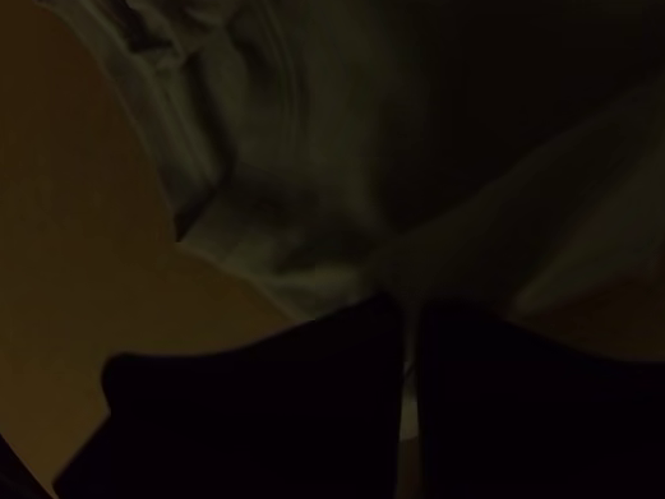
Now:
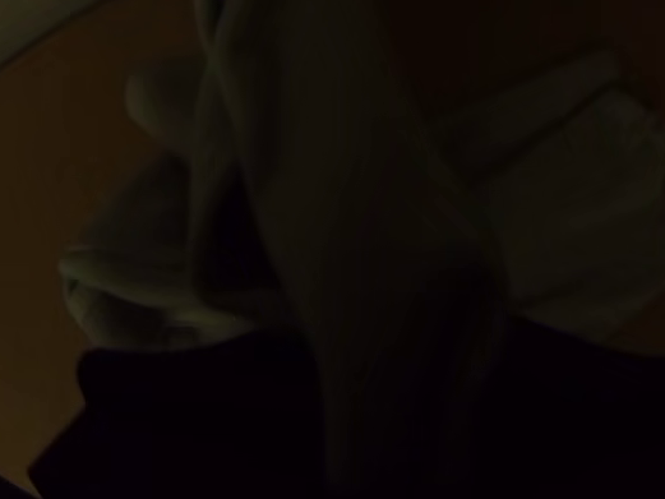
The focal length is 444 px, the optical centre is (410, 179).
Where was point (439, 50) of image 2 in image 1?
out of view
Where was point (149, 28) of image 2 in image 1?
out of view
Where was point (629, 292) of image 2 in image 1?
out of view
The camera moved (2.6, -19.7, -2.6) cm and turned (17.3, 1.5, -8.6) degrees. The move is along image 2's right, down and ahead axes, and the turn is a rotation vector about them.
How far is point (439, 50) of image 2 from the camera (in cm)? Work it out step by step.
Match in image 1: out of view, so can't triangulate
Estimated depth ≈ 30.8 cm
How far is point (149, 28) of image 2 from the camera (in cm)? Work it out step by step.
Match in image 1: out of view, so can't triangulate
Estimated depth ≈ 28.5 cm
